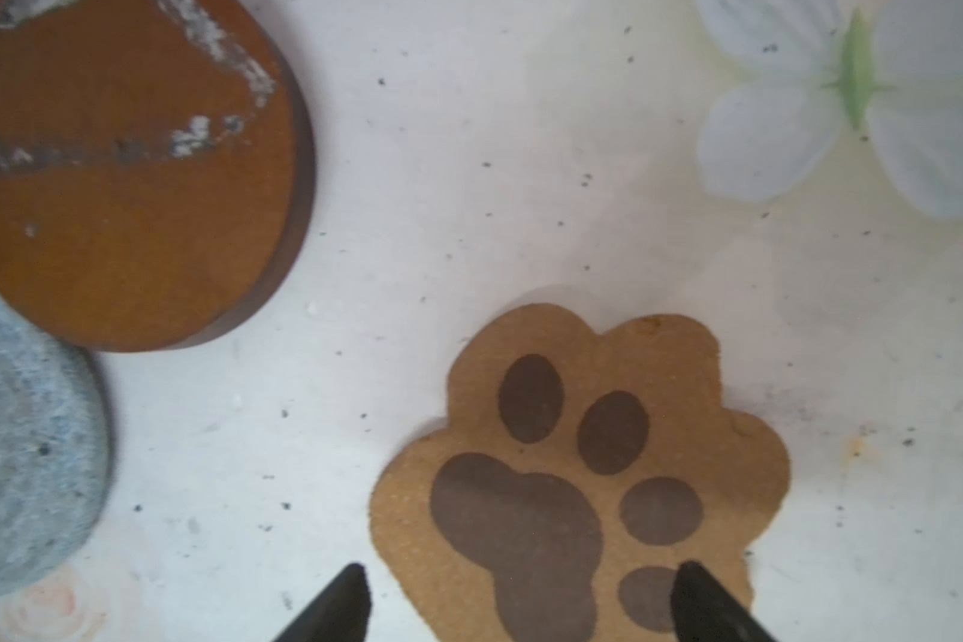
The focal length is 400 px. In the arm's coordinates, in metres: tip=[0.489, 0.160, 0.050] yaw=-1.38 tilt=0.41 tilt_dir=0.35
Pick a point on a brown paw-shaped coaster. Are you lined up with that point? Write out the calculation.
Brown paw-shaped coaster: at (590, 475)
Where the gripper would land: (523, 526)
Gap right in the picture ≈ 0.020 m
Gap up in the picture ≈ 0.015 m
Picture right, in the arm's axes = (cos(yaw), sin(yaw)) = (cos(-1.38), sin(-1.38)) = (0.190, -0.982)
Picture up, in the arm's axes = (-sin(yaw), cos(yaw)) = (0.982, 0.190)
Move = gap right × picture right + gap up × picture up = 0.020 × (0.190, -0.982) + 0.015 × (0.982, 0.190) = (0.019, -0.017) m
Target = tip + move = (0.489, 0.160) + (0.019, -0.017) = (0.508, 0.143) m
Length of the move = √(0.019² + (-0.017)²) = 0.025 m
Lined up (within 0.02 m)? 0.025 ≥ 0.02, so no
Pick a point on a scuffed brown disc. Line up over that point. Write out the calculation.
Scuffed brown disc: at (135, 140)
Where the gripper would land: (523, 526)
Gap right in the picture ≈ -0.114 m
Gap up in the picture ≈ 0.109 m
Picture right, in the arm's axes = (cos(yaw), sin(yaw)) = (cos(-1.38), sin(-1.38)) = (0.190, -0.982)
Picture up, in the arm's axes = (-sin(yaw), cos(yaw)) = (0.982, 0.190)
Move = gap right × picture right + gap up × picture up = -0.114 × (0.190, -0.982) + 0.109 × (0.982, 0.190) = (0.085, 0.133) m
Target = tip + move = (0.489, 0.160) + (0.085, 0.133) = (0.574, 0.293) m
Length of the move = √(0.085² + 0.133²) = 0.158 m
Already lined up (within 0.02 m)? 0.158 ≥ 0.02, so no
